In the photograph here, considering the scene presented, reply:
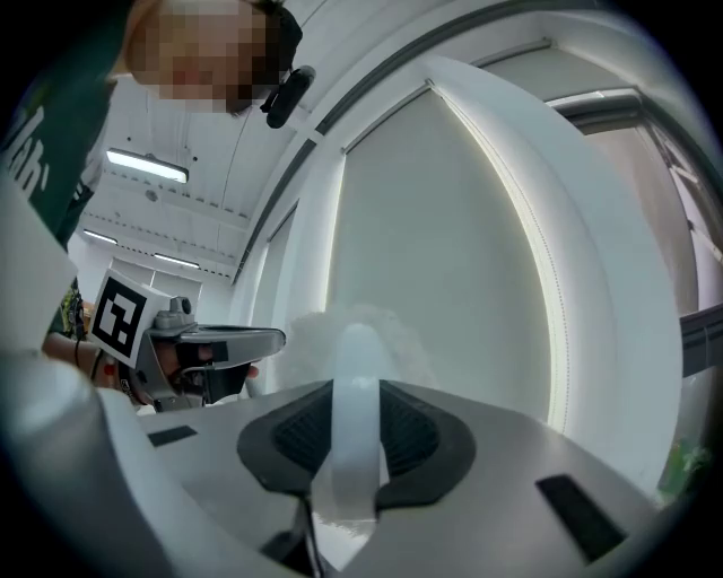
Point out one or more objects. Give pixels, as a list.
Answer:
- handle [356, 408]

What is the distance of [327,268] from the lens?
0.817 meters

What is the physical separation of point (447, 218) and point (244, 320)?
7.609 ft

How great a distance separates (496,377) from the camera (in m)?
0.256

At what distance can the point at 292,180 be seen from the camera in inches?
56.29

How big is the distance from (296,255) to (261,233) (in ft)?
6.537

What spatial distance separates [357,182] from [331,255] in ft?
1.406

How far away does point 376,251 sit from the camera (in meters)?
0.588

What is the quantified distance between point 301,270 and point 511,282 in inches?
28.68

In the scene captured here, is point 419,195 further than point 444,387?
Yes

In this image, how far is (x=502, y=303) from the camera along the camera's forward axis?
0.281m

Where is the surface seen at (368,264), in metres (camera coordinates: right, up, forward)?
(0.024, 0.105, 0.603)

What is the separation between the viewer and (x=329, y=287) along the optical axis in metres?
0.770

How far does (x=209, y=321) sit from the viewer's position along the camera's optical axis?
3771 mm

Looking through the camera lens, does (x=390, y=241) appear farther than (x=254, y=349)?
Yes

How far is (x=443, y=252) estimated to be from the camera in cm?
40.2

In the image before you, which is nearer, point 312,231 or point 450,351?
point 450,351

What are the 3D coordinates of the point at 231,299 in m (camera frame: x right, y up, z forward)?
(-3.778, -0.157, 4.228)
